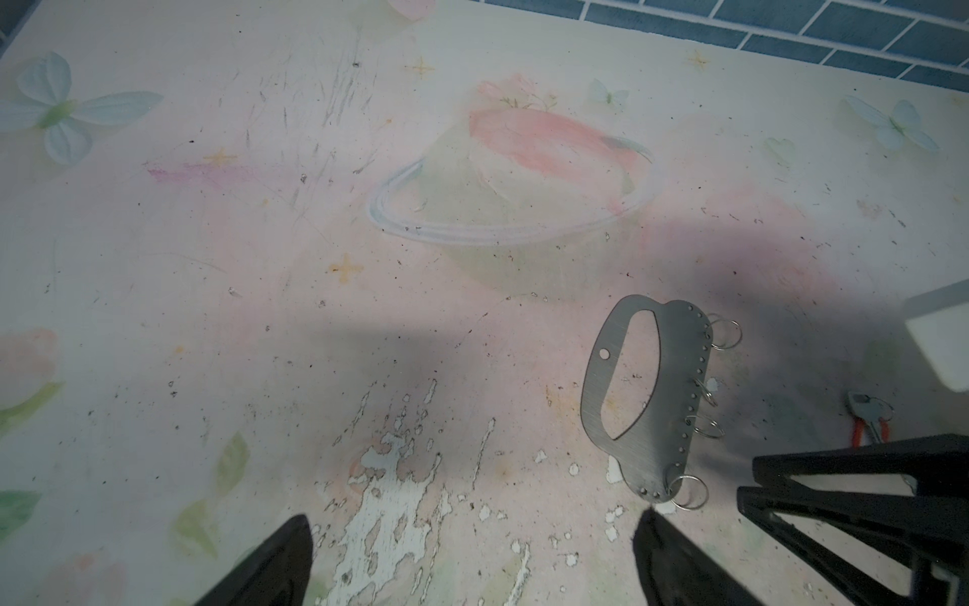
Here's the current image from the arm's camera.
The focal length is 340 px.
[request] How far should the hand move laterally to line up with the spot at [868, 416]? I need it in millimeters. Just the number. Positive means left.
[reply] -311
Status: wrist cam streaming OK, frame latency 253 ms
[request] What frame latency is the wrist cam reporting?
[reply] The wrist cam is reporting a frame latency of 253 ms.
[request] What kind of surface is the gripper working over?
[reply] A worn, scratched surface with a floral print
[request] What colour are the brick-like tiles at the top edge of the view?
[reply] Blue with pale lines
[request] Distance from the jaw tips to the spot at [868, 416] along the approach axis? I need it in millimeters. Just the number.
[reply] 143
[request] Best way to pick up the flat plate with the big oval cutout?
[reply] Grip it by the narrow strip beside the oval cutout, keeping clear of the loose rings.
